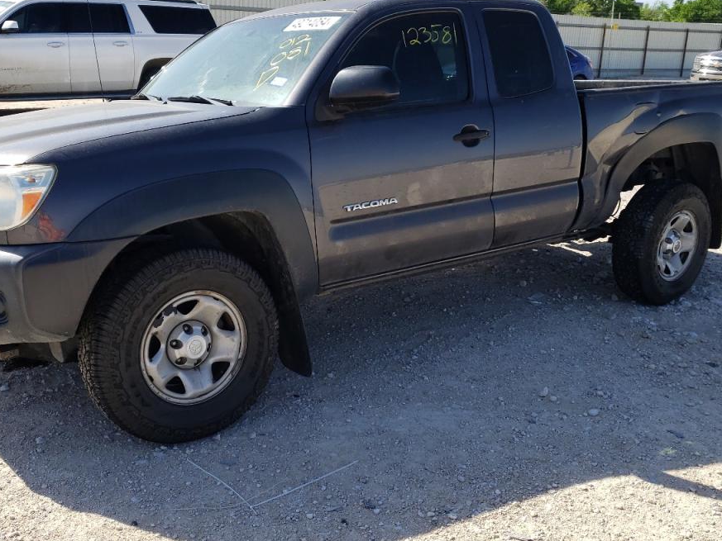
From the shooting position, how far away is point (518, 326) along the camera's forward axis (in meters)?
4.96

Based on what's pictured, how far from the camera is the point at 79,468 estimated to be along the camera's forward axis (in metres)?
3.27

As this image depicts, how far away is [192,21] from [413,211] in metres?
10.8

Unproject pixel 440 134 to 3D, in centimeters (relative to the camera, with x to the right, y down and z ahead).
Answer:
(41, -70, 407)

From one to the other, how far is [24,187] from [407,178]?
1.83 m

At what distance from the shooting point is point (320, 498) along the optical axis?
3135 millimetres

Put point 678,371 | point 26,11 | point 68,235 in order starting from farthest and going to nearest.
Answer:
point 26,11
point 678,371
point 68,235

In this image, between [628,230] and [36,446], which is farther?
[628,230]

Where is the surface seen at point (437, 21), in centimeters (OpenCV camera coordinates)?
(41, -135, 425)

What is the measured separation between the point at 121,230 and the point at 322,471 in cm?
129

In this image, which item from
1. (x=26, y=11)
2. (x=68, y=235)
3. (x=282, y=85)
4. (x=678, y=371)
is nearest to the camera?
(x=68, y=235)

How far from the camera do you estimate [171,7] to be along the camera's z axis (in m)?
13.2

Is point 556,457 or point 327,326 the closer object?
point 556,457

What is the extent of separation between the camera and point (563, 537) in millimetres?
2952

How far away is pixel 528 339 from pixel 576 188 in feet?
3.10

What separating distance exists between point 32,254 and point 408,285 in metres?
3.10

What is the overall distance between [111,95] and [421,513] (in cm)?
1183

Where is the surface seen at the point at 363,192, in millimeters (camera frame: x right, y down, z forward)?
(11, -377, 3814)

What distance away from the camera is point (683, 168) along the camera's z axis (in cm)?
562

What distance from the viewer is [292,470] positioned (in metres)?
3.32

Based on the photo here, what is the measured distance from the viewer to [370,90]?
3.52m

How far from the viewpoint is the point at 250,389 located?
358 cm
